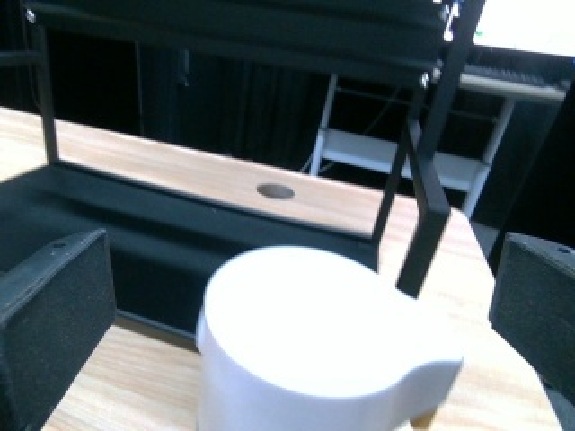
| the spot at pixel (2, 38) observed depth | 127.0 centimetres |
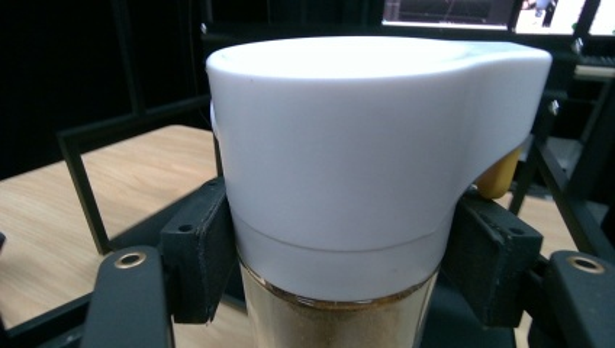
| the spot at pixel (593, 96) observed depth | 132.9 centimetres |
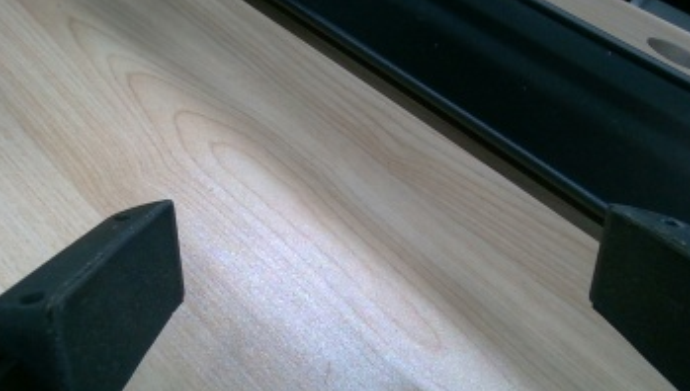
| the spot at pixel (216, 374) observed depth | 15.1 centimetres |
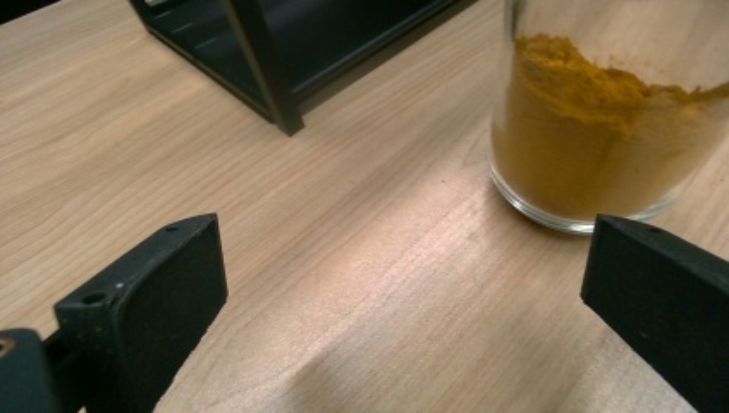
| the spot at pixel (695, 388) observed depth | 6.8 centimetres |
